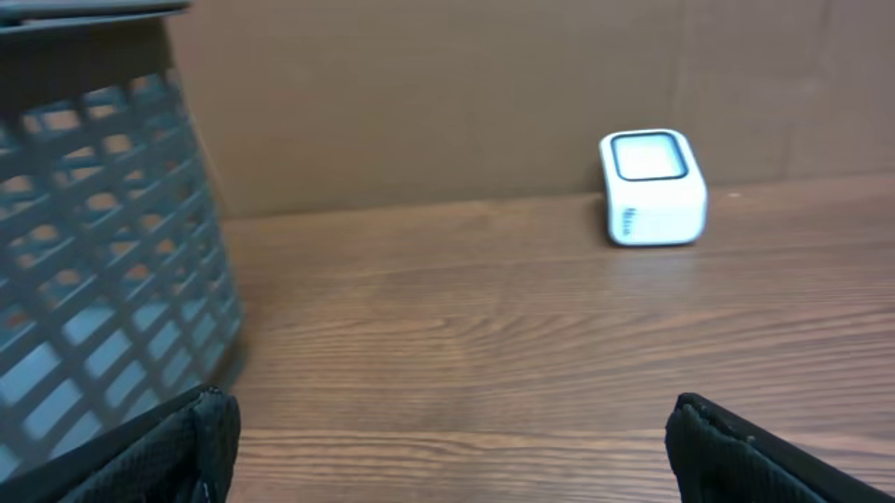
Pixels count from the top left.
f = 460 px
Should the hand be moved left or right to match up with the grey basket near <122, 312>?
Left
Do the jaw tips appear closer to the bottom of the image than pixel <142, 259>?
Yes
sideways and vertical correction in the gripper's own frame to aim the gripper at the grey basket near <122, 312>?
Left by 17.7 cm, then down by 6.4 cm
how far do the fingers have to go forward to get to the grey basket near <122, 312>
13.3 cm
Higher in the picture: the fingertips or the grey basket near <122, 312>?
The grey basket near <122, 312>
